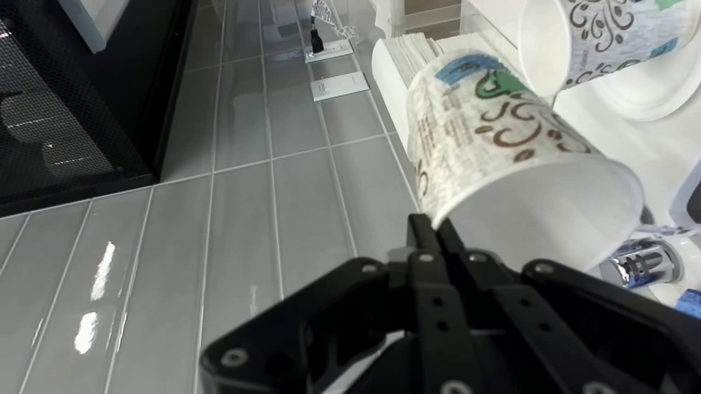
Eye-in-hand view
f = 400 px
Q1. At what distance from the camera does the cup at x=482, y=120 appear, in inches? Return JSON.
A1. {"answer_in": 6.4}

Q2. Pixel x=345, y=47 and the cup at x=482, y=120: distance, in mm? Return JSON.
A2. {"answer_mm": 801}

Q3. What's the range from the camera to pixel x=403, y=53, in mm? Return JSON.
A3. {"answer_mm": 628}

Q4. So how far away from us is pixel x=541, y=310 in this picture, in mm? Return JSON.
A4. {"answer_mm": 95}

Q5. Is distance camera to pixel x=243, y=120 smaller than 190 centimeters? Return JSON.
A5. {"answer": true}

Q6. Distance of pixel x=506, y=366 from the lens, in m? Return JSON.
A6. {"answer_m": 0.086}

